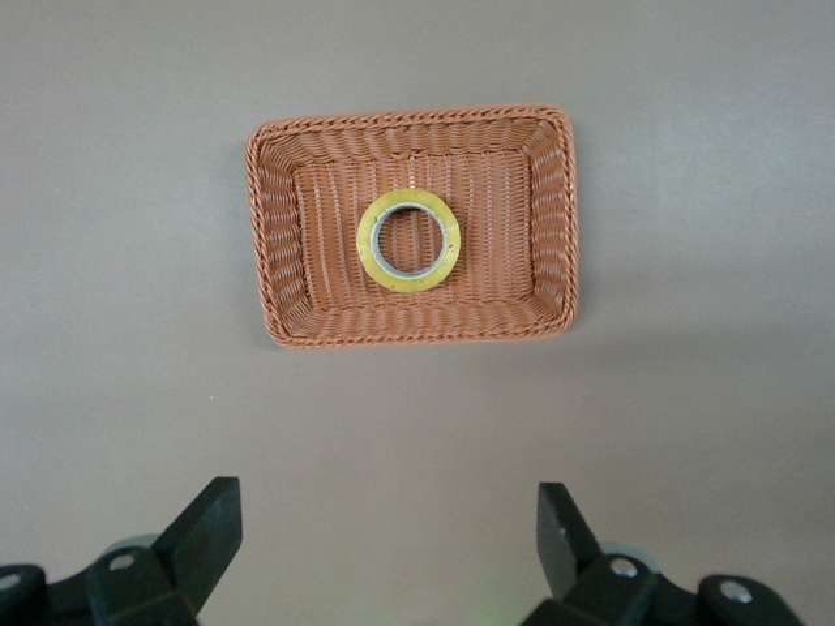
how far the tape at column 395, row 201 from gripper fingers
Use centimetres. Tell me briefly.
Straight-line range from the fingertips to the tape at column 395, row 201: 41.9 centimetres.
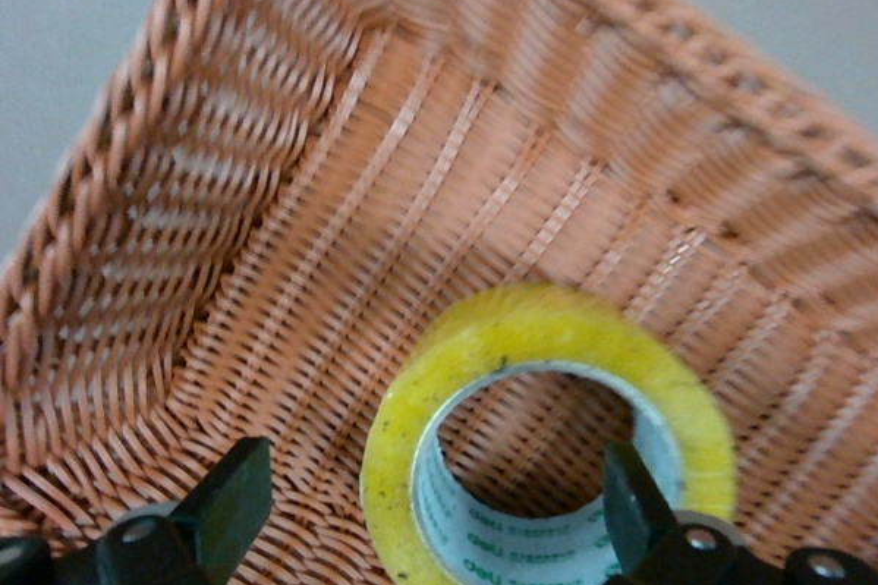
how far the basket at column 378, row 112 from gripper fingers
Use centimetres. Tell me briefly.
Straight-line range from the fingertips to the basket at column 378, row 112: 12.6 centimetres.
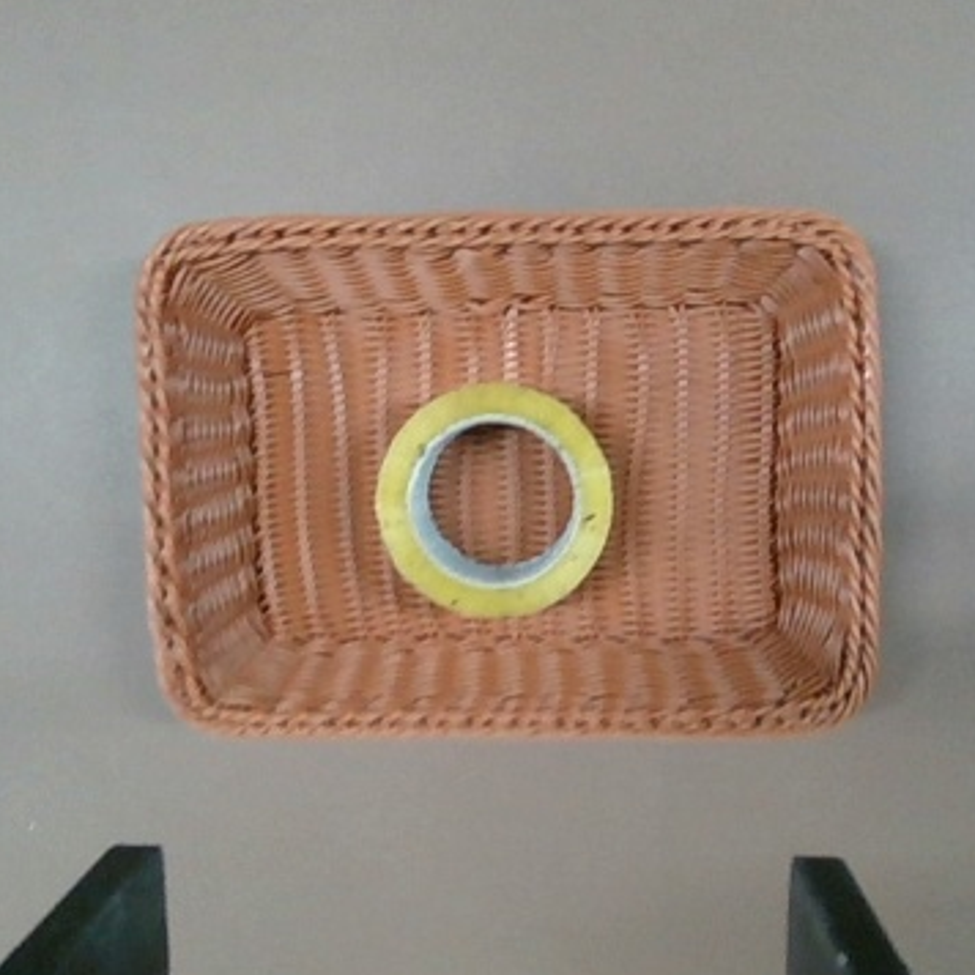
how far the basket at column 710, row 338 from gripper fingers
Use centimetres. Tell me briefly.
Straight-line range from the fingertips to the basket at column 710, row 338: 41.8 centimetres.
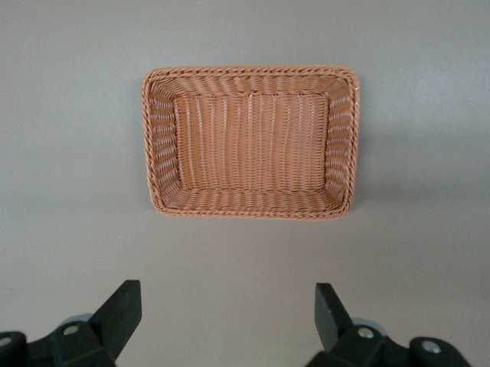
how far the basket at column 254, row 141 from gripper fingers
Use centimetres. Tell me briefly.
Straight-line range from the fingertips to the basket at column 254, row 141: 39.7 centimetres.
